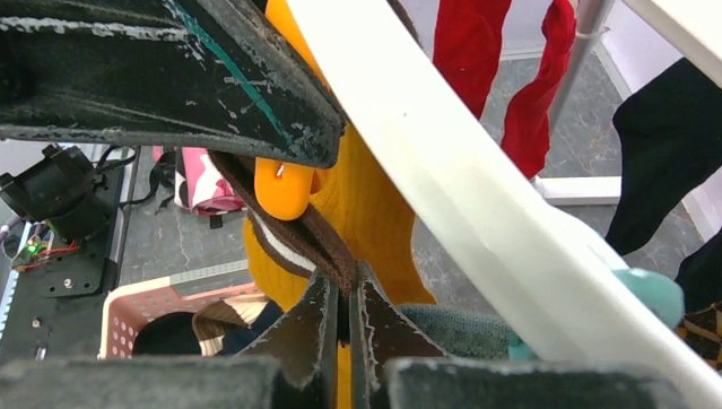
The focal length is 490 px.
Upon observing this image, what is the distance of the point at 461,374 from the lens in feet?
0.111

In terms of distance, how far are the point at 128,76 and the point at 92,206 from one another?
54.6cm

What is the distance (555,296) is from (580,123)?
71.0 cm

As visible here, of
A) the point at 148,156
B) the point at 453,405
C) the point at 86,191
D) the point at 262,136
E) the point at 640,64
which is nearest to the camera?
the point at 453,405

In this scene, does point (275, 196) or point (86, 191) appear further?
point (86, 191)

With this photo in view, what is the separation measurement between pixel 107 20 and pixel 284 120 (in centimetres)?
3.8

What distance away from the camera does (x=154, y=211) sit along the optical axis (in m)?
0.626

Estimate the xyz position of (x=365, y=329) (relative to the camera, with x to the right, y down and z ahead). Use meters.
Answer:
(0.001, 0.023, 0.091)

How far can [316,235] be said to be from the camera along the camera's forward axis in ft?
0.411

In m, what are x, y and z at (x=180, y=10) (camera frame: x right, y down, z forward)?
(-0.033, -0.036, 0.090)

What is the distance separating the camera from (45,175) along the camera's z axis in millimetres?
493

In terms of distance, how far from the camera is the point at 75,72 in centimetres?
10.3

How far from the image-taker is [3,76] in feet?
0.336

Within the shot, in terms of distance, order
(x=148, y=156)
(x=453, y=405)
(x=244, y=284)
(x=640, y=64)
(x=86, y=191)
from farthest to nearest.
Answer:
(x=640, y=64) → (x=148, y=156) → (x=86, y=191) → (x=244, y=284) → (x=453, y=405)

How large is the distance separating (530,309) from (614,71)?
0.816 m

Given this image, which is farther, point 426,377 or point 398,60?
point 398,60

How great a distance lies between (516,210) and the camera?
0.064 meters

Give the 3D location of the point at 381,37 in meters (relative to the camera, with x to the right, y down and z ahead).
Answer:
(0.003, -0.025, 0.073)

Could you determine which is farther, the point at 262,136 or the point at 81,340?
the point at 81,340

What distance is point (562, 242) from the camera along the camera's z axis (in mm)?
63

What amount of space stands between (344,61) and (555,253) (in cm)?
4.1

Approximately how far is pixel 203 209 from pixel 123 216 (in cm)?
10.9

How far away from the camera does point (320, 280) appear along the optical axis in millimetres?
123
